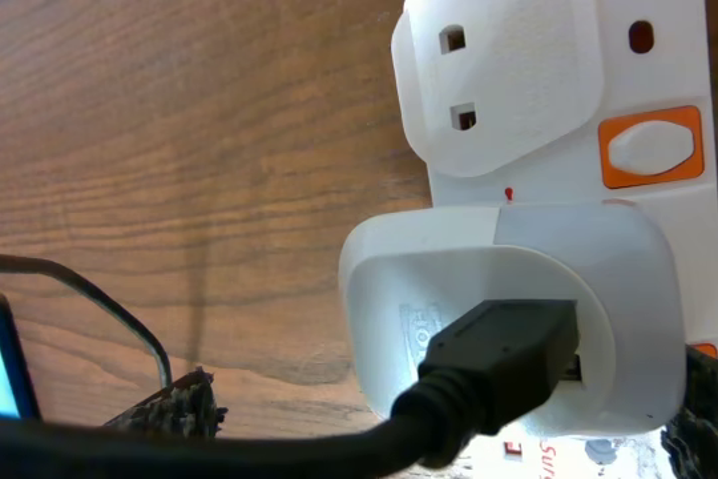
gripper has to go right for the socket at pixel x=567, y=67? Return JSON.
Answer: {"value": true}
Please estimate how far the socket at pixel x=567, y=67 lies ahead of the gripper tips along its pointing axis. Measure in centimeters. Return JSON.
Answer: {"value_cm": 3}
